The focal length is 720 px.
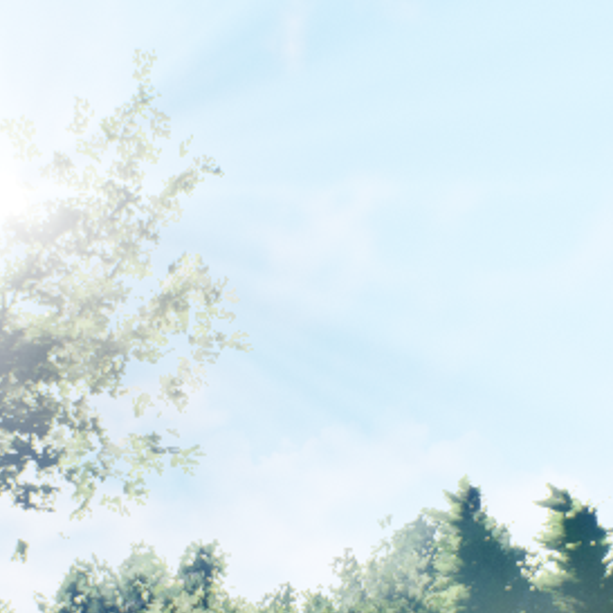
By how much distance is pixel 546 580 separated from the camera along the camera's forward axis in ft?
183

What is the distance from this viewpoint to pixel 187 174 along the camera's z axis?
21.1 metres

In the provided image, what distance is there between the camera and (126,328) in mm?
22879

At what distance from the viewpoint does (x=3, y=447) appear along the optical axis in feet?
82.4

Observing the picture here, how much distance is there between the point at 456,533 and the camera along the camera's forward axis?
55.5 m

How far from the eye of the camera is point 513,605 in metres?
53.3
